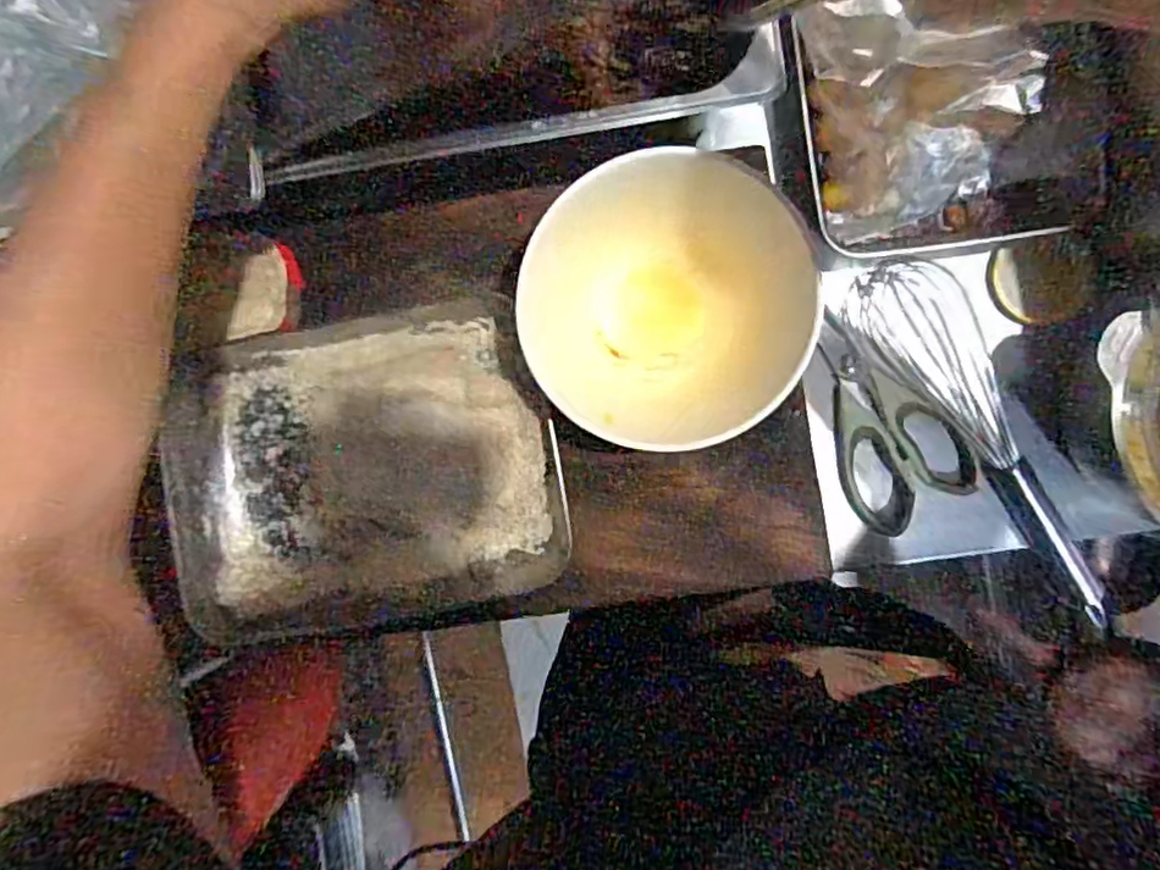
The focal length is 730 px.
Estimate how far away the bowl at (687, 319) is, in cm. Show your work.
Endpoints: (514, 300), (822, 300)
Real size ≈ 20.2 cm
Apparent size = 822 - 514 = 308 px
Distance = focal length * real size / apparent size = 730 * 20.2 / 308 = 47.9 cm
